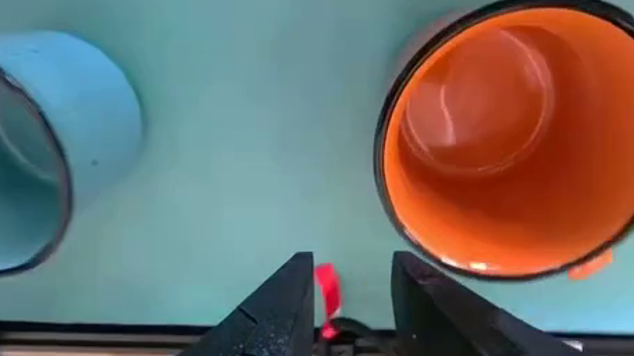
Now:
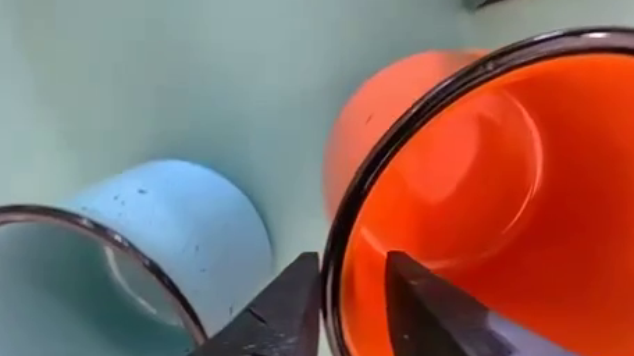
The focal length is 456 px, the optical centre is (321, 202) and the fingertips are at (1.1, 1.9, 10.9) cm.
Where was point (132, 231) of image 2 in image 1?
[24, 77]
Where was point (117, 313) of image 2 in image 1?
out of view
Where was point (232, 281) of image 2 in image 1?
[104, 144]
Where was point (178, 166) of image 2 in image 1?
[75, 41]
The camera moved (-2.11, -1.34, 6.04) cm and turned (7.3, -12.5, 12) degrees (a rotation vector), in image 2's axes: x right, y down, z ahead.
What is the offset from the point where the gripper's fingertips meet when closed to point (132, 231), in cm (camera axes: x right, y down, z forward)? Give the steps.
Match in image 1: (24, 77)
Lens distortion: small
With the camera's turn undone = (24, 77) rotated by (-7.3, 12.5, -12) degrees = (142, 194)
Disparity in y = 194 − 231 = -37 px
Pixels from centre = 194 − 202 = -8 px
Depth = (focal length × move down − pixels from centre × move ahead) ÷ disparity = (456 × (-1.34) − (-8) × 6.04) ÷ (-37) = (-611.04 − (-48.32)) ÷ (-37) = -562.72 ÷ (-37) = 15.2 cm
Right of the camera = (x − centre x) × depth ÷ focal length = (132 − 321) × 15.2 ÷ 456 = -6.3 cm
Down from the camera = (y − centre y) × depth ÷ focal length = (231 − 202) × 15.2 ÷ 456 = 1.0 cm
From the fingertips = (right, down, depth) − fingertips = (-6.3, 1.0, 15.2) − (1.1, 1.9, 10.9) = (-7.4, -0.9, 4.3) cm
If I closed now, would that point be between the fingertips? no
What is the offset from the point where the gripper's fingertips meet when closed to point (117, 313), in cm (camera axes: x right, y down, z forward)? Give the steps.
Match in image 1: out of view, so can't triangulate
Depth by eye ≈ 23.6 cm
Right of the camera = (x − centre x) × depth ÷ focal length = (117 − 321) × 23.6 ÷ 456 = -10.6 cm
Down from the camera = (y − centre y) × depth ÷ focal length = (313 − 202) × 23.6 ÷ 456 = 5.7 cm
From the fingertips = (right, down, depth) − fingertips = (-10.6, 5.7, 23.6) − (1.1, 1.9, 10.9) = (-11.7, 3.8, 12.7) cm
If I closed now, would that point be between the fingertips? no
